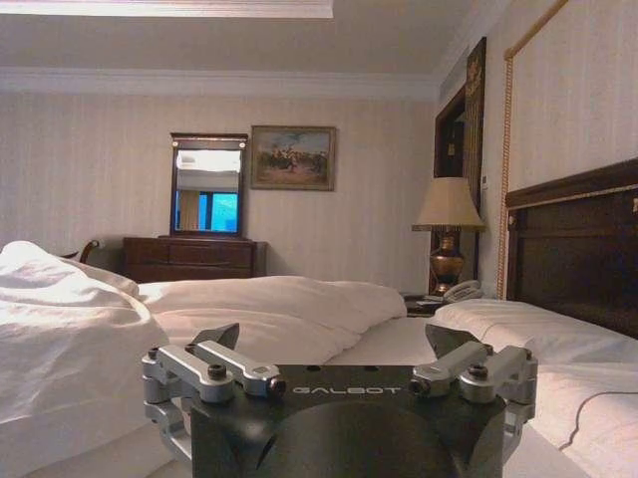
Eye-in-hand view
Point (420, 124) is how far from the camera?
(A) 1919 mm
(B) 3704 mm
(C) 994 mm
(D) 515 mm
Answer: (B)
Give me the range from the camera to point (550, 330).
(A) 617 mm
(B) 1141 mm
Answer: (B)
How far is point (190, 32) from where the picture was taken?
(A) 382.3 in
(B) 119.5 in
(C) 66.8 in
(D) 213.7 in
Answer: (B)
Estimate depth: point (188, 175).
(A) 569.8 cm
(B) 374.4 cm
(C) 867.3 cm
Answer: (B)
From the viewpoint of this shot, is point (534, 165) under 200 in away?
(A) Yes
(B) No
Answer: (A)
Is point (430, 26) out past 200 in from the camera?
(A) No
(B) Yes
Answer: (A)
